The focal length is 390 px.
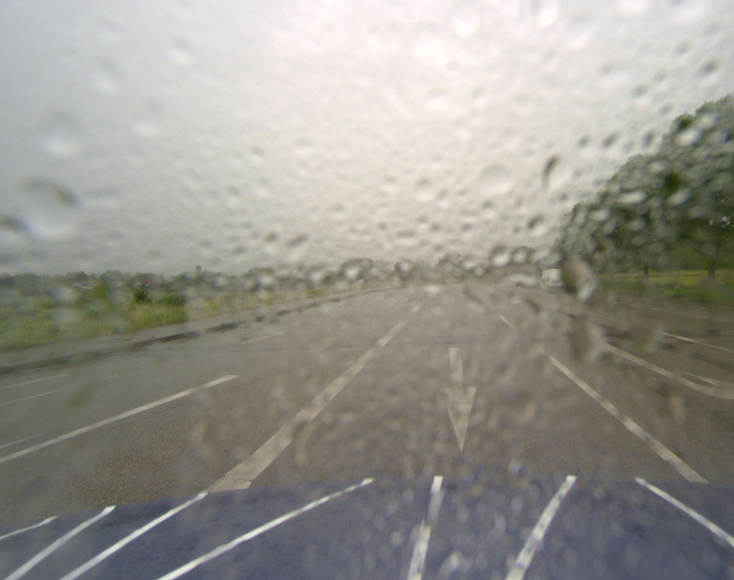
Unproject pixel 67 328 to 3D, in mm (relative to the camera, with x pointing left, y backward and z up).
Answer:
(9258, -14666, -1197)

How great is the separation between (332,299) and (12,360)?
729 inches

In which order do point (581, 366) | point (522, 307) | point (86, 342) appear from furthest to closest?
point (522, 307), point (86, 342), point (581, 366)

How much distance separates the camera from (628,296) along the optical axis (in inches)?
895

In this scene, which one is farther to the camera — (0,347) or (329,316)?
(329,316)

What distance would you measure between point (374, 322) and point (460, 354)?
706 centimetres

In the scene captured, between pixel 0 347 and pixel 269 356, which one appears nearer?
pixel 269 356

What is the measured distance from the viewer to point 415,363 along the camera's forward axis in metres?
7.52

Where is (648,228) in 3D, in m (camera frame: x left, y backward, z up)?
(-25.30, -31.10, 5.49)

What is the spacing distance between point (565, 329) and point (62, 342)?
553 inches

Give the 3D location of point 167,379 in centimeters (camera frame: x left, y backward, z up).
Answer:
(351, -808, -163)

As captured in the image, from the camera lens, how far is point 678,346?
7.13 meters

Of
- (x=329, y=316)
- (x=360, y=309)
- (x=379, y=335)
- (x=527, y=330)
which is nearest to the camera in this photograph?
(x=527, y=330)

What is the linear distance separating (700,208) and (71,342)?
28.7 metres

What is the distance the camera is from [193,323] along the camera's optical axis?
1702 centimetres

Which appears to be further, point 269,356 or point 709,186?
point 709,186

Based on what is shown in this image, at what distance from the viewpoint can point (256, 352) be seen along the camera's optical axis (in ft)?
34.0

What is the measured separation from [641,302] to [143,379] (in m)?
20.3

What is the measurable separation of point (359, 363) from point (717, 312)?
16.8 meters

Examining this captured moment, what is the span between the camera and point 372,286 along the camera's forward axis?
49617 mm

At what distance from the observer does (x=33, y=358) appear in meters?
11.4

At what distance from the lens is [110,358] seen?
1151 cm

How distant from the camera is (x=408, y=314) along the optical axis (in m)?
16.5
